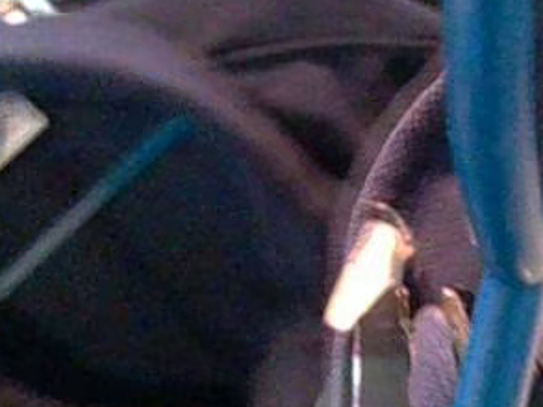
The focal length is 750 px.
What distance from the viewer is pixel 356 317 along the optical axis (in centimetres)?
8.9

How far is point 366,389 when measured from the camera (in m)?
0.076

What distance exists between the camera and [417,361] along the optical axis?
0.240 feet

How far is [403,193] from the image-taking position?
0.349 ft

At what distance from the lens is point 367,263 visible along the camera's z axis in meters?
0.096
